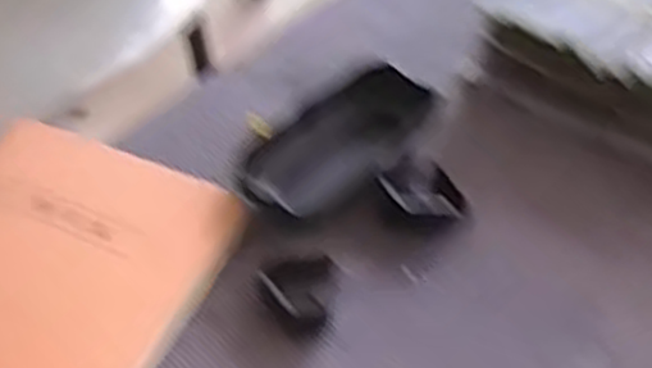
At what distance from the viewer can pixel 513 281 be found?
43.4 cm

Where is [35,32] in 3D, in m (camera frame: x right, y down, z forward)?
(-0.370, -0.195, 1.161)

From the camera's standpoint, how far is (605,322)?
42.3 centimetres

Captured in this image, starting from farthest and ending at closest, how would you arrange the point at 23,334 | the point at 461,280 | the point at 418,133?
the point at 418,133
the point at 461,280
the point at 23,334

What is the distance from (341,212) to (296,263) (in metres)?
0.037

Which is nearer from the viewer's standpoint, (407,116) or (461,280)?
(461,280)

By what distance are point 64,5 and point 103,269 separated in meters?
0.831

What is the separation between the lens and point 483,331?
1.364 feet

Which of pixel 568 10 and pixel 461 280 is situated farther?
pixel 568 10

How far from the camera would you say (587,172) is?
0.477m

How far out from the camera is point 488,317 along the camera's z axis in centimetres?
42.0

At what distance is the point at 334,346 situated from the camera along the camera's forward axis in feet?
1.324

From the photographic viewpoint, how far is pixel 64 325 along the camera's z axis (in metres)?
0.396

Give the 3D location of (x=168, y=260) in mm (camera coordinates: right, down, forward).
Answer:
(-73, 35, 424)

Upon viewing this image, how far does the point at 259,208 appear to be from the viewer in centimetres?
44.1

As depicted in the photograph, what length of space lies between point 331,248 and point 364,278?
0.021 m

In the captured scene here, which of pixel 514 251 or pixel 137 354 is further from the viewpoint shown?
pixel 514 251

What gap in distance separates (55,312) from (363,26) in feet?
0.780

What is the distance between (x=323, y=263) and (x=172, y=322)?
0.074m

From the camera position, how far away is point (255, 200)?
17.43 inches

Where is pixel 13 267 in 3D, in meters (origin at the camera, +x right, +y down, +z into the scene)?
(-0.143, 0.038, 0.410)

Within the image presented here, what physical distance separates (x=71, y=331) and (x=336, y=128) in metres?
0.166

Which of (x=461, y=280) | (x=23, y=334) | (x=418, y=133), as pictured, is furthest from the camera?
(x=418, y=133)
